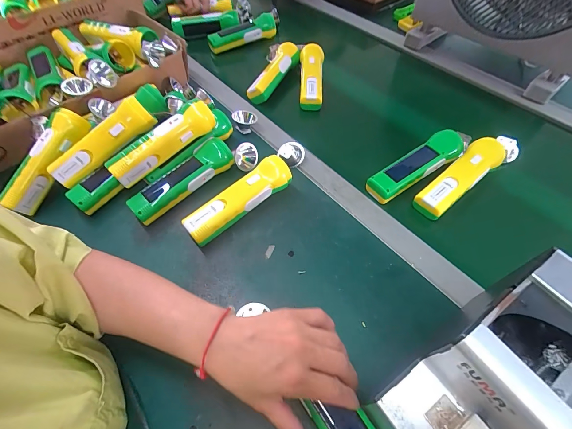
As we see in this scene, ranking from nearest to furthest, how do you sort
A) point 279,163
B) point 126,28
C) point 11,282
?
1. point 11,282
2. point 279,163
3. point 126,28

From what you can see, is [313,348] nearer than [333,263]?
Yes

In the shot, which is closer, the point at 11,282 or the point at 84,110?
the point at 11,282

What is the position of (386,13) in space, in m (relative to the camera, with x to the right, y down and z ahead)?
(0.280, -0.560, 0.821)

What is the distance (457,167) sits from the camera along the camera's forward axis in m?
0.434

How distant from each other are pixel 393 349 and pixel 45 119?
23.20 inches

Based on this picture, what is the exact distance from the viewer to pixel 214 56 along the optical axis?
730 mm

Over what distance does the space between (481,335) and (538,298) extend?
0.235ft

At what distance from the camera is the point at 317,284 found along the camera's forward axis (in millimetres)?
370

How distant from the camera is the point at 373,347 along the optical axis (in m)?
0.324

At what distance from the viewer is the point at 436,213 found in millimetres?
404

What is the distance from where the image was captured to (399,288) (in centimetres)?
35.6

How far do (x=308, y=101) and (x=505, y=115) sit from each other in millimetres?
415

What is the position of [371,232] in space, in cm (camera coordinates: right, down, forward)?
(12.0, 2.5, 41.4)

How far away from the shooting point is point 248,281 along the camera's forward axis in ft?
1.239

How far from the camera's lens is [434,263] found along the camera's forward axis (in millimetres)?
384

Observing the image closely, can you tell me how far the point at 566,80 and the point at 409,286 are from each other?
55.9 centimetres

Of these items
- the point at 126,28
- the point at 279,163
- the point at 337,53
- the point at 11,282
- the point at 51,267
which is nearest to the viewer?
the point at 11,282

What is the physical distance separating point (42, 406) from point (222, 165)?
328 millimetres

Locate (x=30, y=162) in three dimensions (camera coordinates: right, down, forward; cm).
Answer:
(-36.2, -7.3, 41.7)

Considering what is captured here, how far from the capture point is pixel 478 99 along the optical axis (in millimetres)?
610

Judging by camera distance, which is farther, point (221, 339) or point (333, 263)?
point (333, 263)

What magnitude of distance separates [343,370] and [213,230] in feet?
0.749
